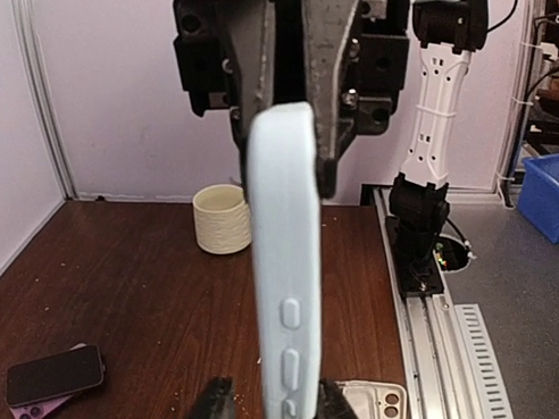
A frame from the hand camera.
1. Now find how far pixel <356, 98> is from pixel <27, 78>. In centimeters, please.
83.5 centimeters.
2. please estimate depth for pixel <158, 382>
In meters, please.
0.432 meters.
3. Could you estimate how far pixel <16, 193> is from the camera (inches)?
26.7 inches.
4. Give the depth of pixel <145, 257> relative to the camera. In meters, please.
0.640 meters.
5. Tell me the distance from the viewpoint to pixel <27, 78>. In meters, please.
0.688 meters.
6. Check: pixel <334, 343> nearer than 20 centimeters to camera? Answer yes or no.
No.
